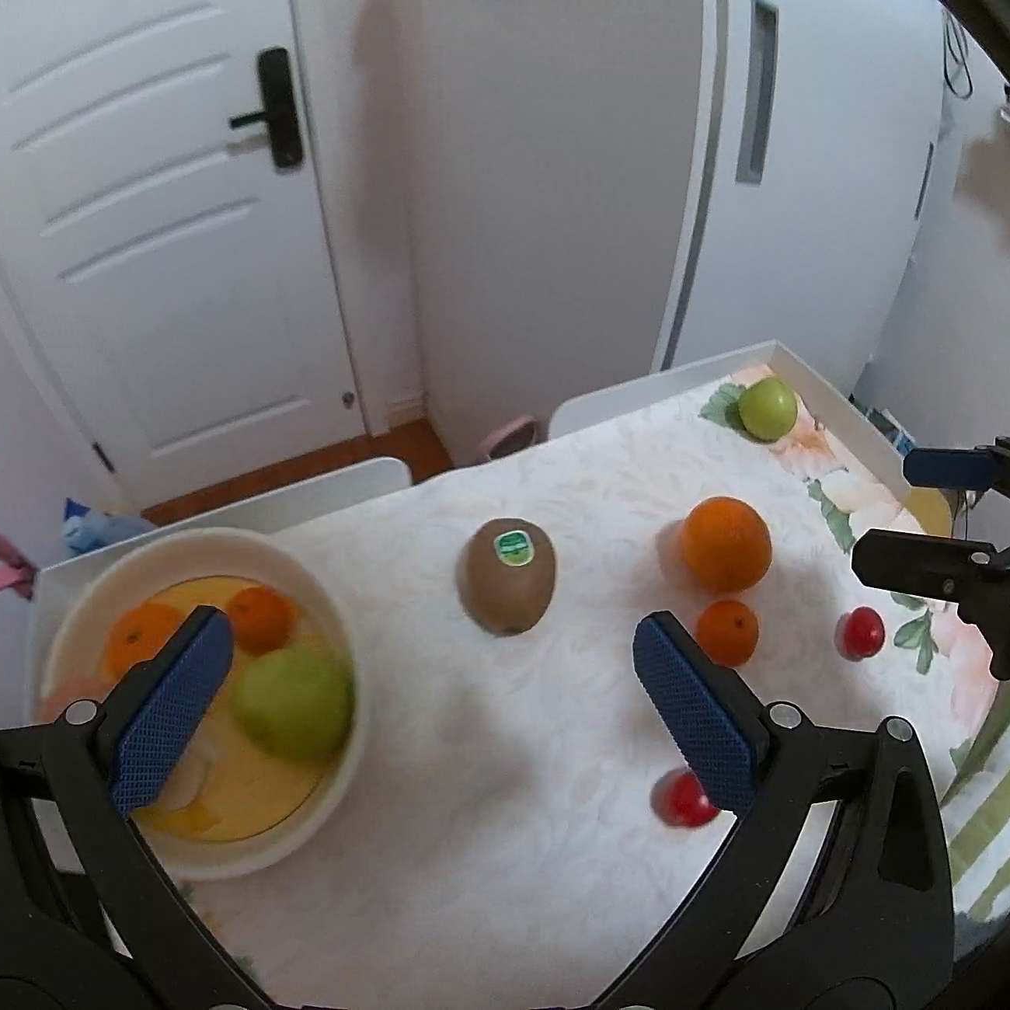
If the green apple at (769, 405) were pushed toward the left edge of the photo, would it get horizontally farther from the brown kiwi at (506, 573)?
1. yes 2. no
2
Leave the rightmost of the two items and take the other. Which one gets taken, the green apple at (769, 405) or the brown kiwi at (506, 573)?
1. the brown kiwi 2. the green apple
1
